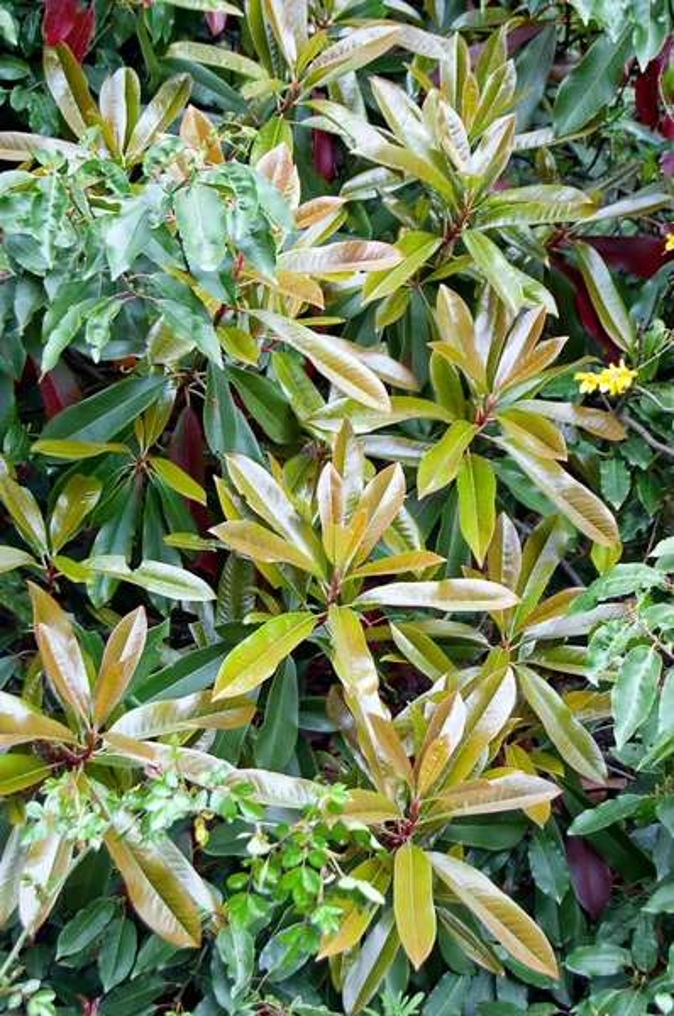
Side to side, the width of the rosette of leaves located at column 414, row 823 is about 0.2 m.
The scene depth at the yellow-green leaf located at column 442, row 595 is 1.2 m.
